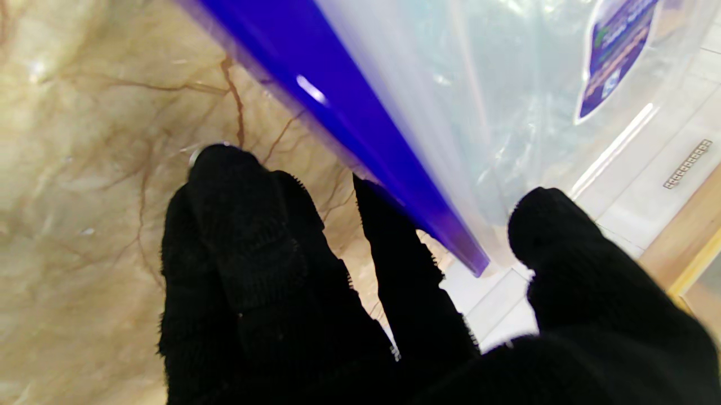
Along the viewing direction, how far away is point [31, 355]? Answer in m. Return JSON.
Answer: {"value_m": 0.114}
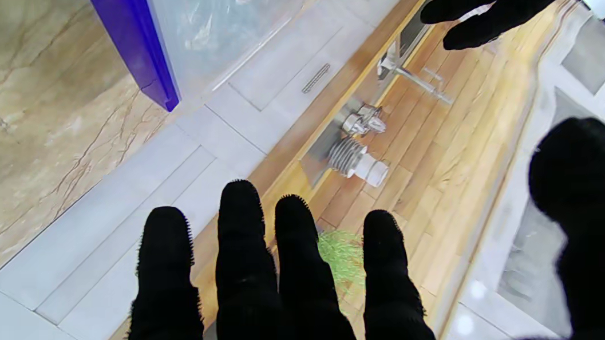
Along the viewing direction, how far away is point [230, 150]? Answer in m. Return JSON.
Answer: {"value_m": 0.441}
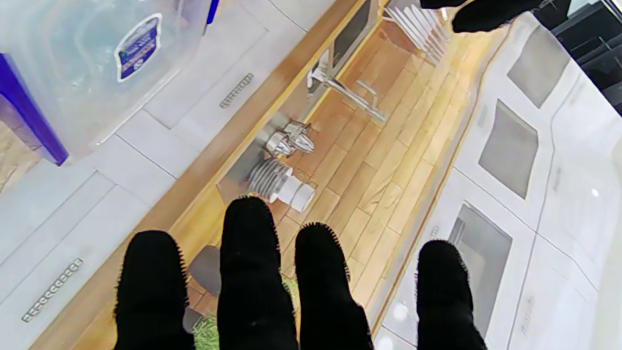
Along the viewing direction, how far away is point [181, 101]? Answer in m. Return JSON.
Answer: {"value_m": 0.581}
